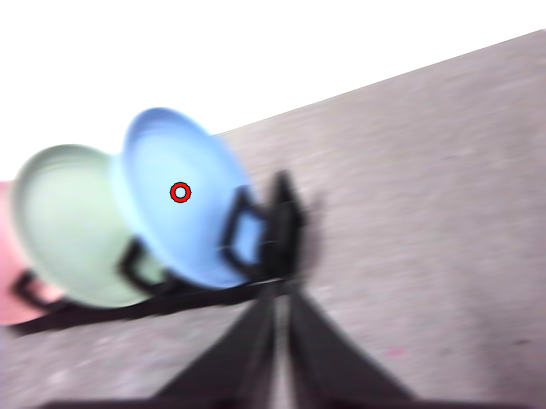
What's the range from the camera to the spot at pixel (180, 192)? 40.6 cm
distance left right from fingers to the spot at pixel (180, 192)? left 10.5 cm
